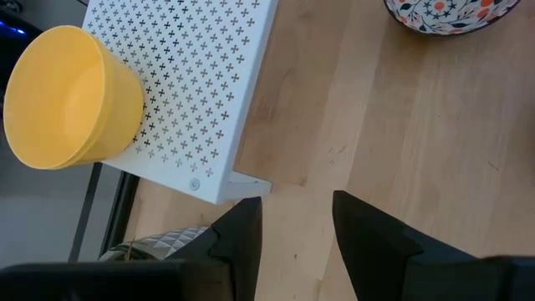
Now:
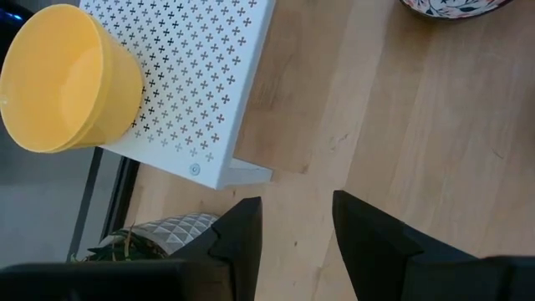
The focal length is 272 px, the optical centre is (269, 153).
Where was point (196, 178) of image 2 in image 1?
[196, 193]
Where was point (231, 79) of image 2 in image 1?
[230, 95]
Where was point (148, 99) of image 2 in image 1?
[149, 115]
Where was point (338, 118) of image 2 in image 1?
[336, 131]
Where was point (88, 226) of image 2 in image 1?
[87, 238]
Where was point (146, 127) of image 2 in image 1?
[147, 143]
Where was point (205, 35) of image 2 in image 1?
[204, 53]
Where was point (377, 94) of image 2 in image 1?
[374, 107]
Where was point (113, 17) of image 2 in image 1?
[115, 35]
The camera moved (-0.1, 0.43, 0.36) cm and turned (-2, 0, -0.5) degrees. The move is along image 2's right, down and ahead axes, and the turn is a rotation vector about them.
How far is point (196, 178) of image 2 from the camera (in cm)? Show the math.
Match in image 1: (196, 193)
Lens distortion: small
With the camera's turn undone = (196, 193) rotated by (2, 0, 0.5) degrees = (196, 183)
Parallax in y = 183 − 178 = 5 px, too small to triangulate
Estimated depth ≈ 21.7 cm
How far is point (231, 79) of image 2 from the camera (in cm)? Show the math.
Match in image 1: (230, 95)
Lens distortion: small
With the camera's turn undone = (230, 95) rotated by (2, 0, 0.5) degrees = (230, 85)
Parallax in y = 85 − 79 = 6 px, too small to triangulate
Estimated depth ≈ 21.5 cm
